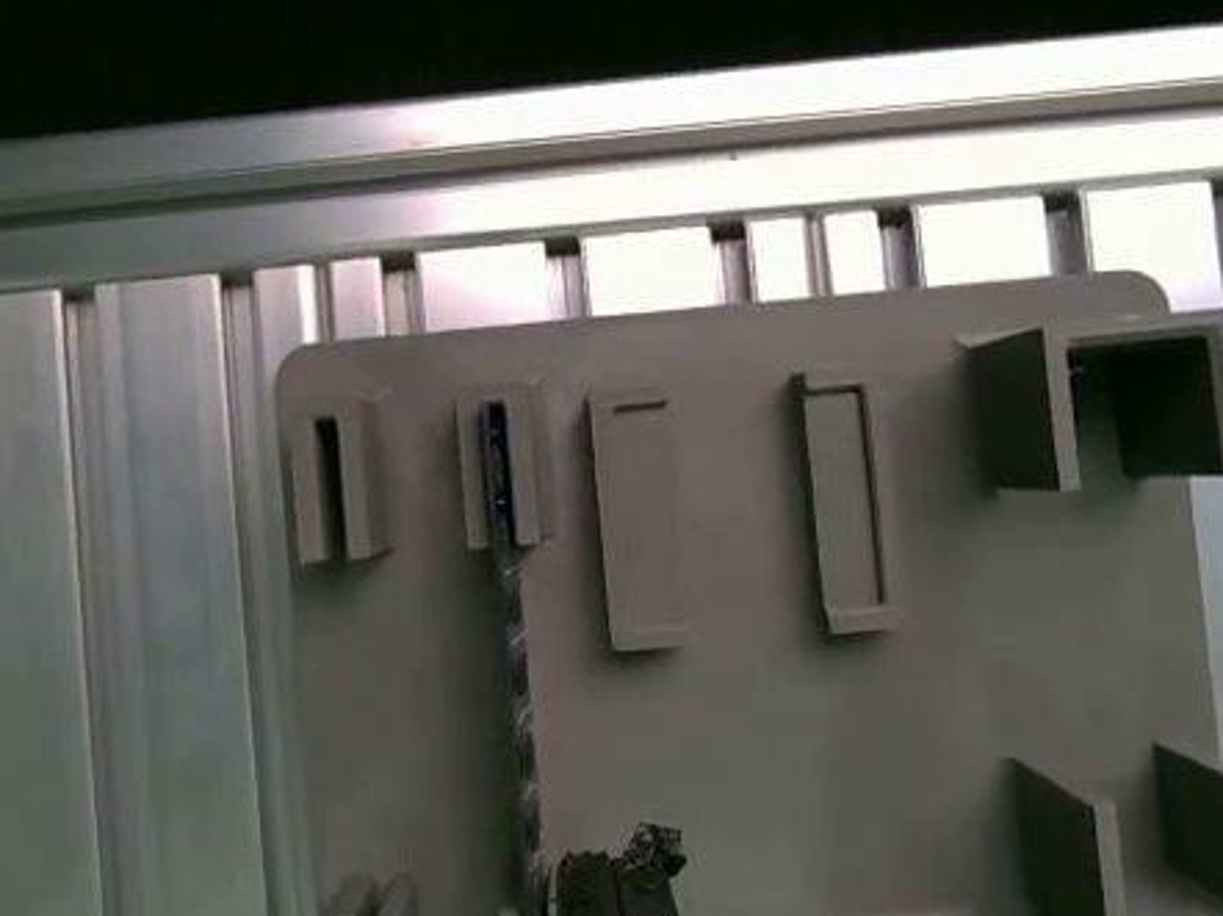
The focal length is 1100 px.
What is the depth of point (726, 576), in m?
0.251
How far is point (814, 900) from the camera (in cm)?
24.9
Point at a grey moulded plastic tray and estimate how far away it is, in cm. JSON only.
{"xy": [864, 557], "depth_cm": 24.0}
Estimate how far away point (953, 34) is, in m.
0.932
